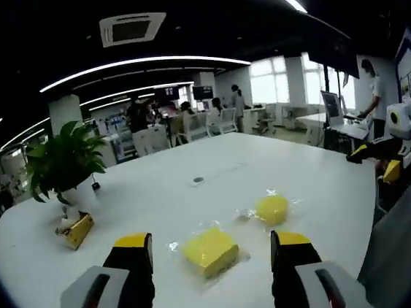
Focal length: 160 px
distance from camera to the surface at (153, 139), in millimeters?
2955 mm.
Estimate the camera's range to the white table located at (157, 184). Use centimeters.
60.3 cm.
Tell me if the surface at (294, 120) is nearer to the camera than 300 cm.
Nope.
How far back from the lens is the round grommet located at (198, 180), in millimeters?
591 mm.
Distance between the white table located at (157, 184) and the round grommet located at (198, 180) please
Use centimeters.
17.1 cm.
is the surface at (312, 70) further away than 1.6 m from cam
Yep.
